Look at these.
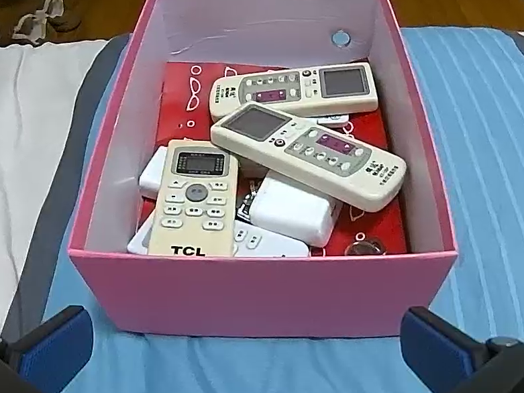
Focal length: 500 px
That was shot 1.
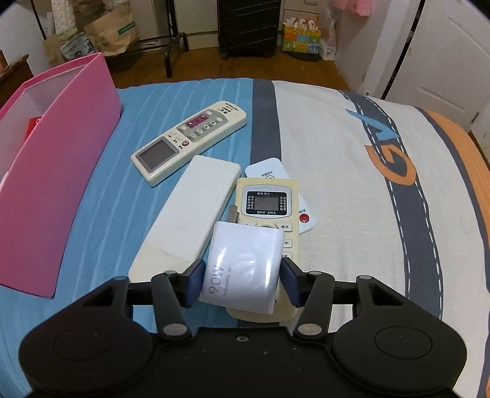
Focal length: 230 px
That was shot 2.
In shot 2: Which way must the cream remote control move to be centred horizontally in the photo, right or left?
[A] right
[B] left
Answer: A
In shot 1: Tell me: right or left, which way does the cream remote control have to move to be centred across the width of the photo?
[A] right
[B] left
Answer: B
